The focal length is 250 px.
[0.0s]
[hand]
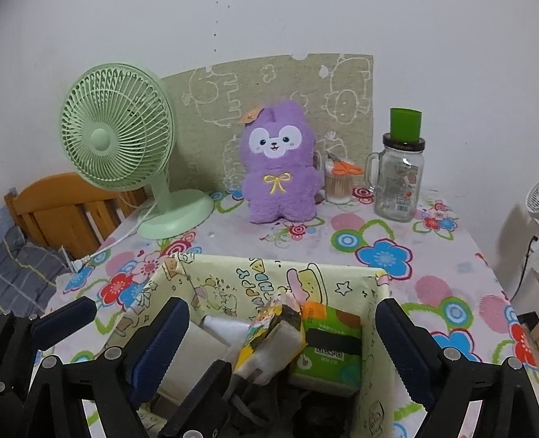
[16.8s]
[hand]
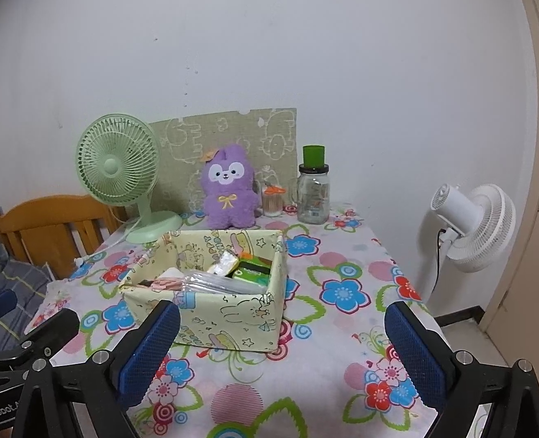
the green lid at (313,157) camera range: 0.553 m
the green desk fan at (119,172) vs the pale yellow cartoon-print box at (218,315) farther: the green desk fan
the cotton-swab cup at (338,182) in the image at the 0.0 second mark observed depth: 0.437 m
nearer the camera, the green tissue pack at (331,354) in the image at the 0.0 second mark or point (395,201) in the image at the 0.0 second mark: the green tissue pack at (331,354) in the image at the 0.0 second mark
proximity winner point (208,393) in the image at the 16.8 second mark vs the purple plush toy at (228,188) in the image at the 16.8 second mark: point (208,393) in the image at the 16.8 second mark
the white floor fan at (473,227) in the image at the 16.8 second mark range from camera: 0.542 m
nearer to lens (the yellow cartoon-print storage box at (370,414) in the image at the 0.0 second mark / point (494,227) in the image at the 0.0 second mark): the yellow cartoon-print storage box at (370,414) in the image at the 0.0 second mark
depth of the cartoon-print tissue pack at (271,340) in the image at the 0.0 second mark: 0.142 m
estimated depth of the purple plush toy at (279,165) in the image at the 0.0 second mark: 0.399 m
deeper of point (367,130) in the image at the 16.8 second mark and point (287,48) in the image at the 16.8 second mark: point (367,130) in the image at the 16.8 second mark
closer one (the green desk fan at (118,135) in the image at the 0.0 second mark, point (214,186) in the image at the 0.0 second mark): the green desk fan at (118,135) in the image at the 0.0 second mark
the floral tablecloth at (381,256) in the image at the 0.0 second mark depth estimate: 0.325 m
